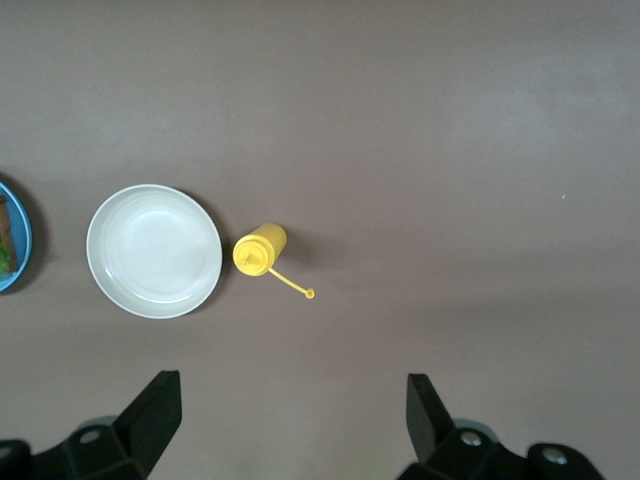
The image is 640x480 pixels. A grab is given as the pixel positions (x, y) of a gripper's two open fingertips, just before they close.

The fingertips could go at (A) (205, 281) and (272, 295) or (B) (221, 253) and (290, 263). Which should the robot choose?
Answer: B

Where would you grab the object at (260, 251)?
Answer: [[235, 232], [278, 271]]

